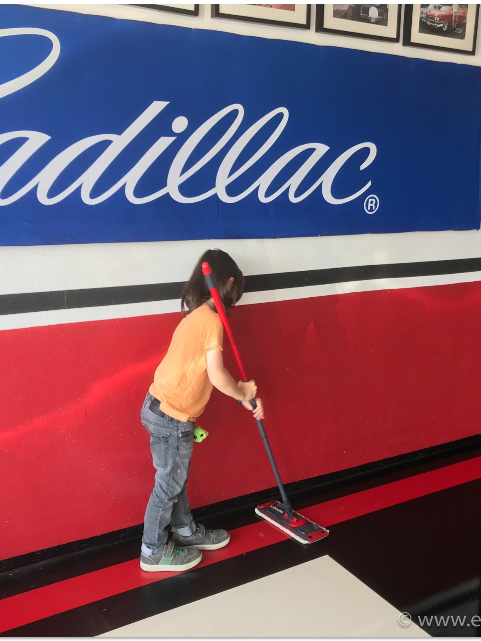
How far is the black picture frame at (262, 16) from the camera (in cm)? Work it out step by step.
Edge pixels: (212, 16), (310, 16)
True size ≈ 36.9 cm
Apparent size = 310 - 212 = 98 px
Focal length ≈ 640 px
Distance from the camera = focal length · true size / apparent size = 640 · 36.9 / 98 = 241.0 cm
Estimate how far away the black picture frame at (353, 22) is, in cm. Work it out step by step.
Edge pixels: (315, 19), (400, 23)
True size ≈ 34.4 cm
Apparent size = √((400 - 315)² + (23 - 19)²) = 85 px
Distance from the camera = focal length · true size / apparent size = 640 · 34.4 / 85 = 259.0 cm
